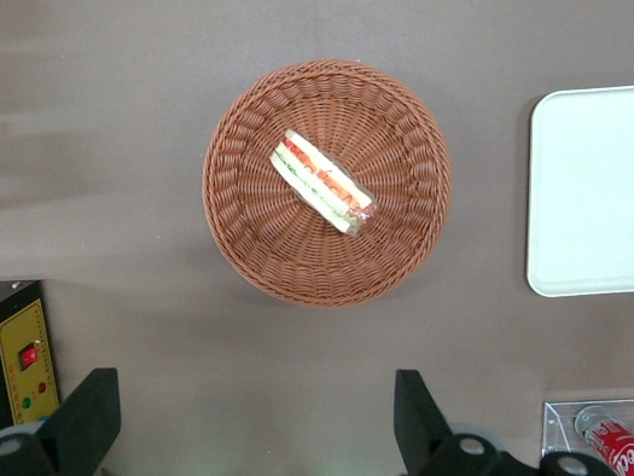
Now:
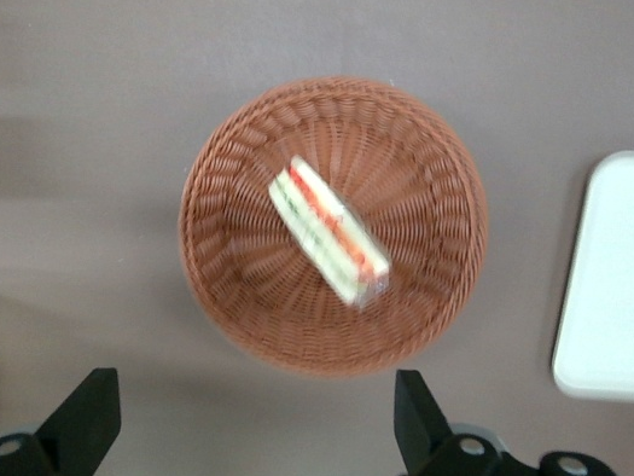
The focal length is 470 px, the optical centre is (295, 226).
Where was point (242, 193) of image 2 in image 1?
[249, 167]
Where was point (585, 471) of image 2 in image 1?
on the gripper
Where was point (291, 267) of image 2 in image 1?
[297, 224]
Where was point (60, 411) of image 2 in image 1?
on the gripper
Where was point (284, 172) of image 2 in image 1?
[281, 143]
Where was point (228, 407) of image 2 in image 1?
[262, 351]
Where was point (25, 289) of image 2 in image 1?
[83, 272]
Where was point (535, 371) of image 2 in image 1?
[513, 285]
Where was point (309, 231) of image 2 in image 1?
[307, 184]
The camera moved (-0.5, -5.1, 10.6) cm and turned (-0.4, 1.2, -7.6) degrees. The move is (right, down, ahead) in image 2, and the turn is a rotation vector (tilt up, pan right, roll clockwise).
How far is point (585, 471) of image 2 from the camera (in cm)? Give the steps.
Same point in image 1: it moves with the camera, so can't triangulate
Depth by eye ≈ 9.2 cm
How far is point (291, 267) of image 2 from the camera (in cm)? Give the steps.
Same point in image 1: (297, 224)
Lens distortion: small
With the camera's turn undone = (297, 224) rotated by (0.4, -1.2, 7.6) degrees = (288, 220)
Shift in y = 220 - 267 = -47 px
Pixels from centre = 220 - 226 = -6 px
Depth = (focal length × move down - pixels from centre × move ahead) / shift = (470 × (-5.1) - (-6) × 10.6) / (-47) = (-2397 - (-63.6)) / (-47) = -2333.4 / (-47) = 49.6 cm
